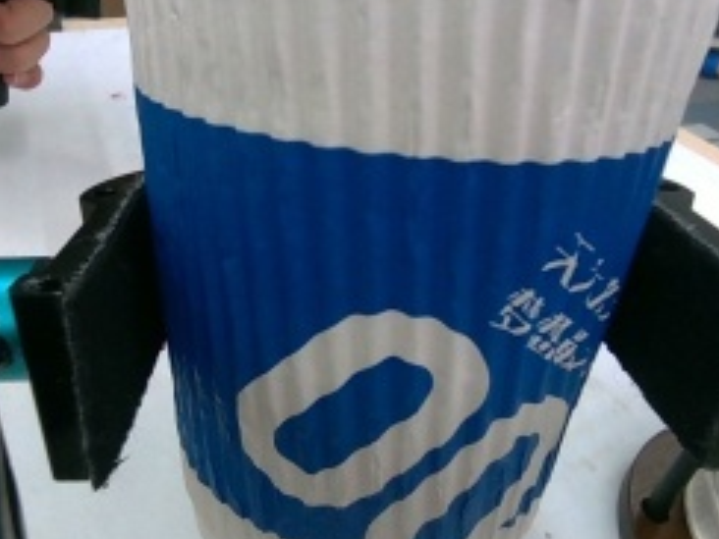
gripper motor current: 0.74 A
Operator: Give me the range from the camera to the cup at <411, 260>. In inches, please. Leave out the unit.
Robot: 2.7
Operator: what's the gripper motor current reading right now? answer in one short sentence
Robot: the gripper motor current is 0.74 A.
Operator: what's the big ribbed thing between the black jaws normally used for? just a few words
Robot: holding drinks
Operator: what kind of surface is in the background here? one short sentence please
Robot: it looks like a white tabletop.
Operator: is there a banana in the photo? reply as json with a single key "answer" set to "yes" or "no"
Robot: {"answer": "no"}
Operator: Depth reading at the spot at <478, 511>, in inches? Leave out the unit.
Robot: 3.6
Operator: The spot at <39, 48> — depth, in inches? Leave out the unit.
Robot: 11.7
